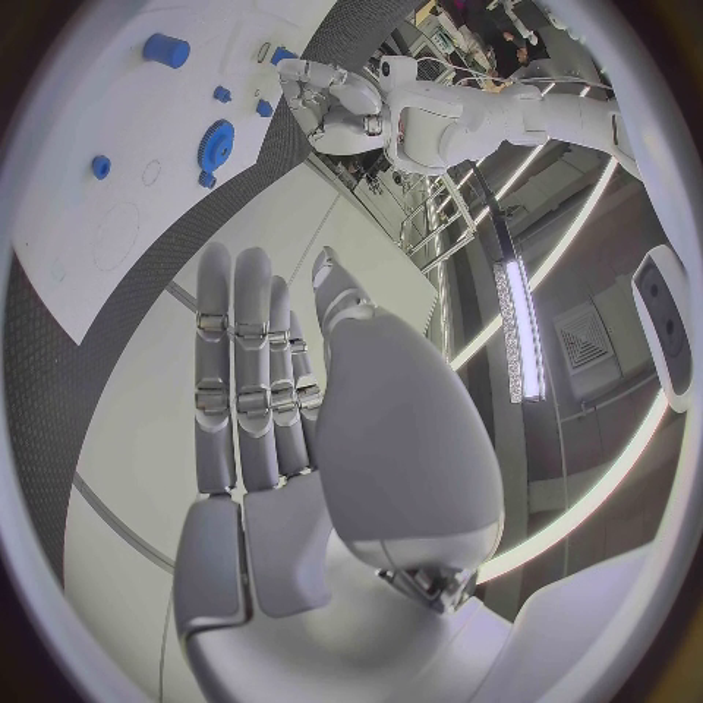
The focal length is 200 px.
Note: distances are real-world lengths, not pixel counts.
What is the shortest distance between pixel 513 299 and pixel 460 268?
9.240 ft

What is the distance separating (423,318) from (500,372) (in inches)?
48.19

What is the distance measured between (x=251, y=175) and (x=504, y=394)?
235.7cm

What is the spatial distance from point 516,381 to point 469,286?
260.3 centimetres

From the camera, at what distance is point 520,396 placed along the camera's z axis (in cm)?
41.6

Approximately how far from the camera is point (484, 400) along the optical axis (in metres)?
1.826

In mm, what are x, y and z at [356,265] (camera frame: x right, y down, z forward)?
(78, -436, 1228)

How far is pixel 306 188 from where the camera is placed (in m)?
1.076

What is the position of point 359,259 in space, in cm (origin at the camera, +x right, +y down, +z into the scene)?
(9.7, -46.9, 122.7)

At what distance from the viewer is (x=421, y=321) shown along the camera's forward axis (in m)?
1.366

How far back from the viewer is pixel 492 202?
0.509 metres

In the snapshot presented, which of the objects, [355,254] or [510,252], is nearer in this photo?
[510,252]

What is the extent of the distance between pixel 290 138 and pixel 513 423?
2286 millimetres

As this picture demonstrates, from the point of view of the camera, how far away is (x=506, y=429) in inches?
59.12

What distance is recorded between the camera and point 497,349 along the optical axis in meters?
1.853

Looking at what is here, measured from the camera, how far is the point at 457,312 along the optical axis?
2559 millimetres

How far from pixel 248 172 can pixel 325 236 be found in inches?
36.33

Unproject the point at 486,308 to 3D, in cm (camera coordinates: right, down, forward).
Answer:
(180.9, -43.0, 211.2)

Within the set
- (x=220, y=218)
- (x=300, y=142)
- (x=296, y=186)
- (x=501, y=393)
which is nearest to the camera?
(x=220, y=218)

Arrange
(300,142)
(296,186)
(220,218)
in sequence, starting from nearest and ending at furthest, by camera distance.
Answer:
(220,218) → (300,142) → (296,186)

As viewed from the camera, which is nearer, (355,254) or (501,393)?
(355,254)

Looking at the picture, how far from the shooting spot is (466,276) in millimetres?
2620
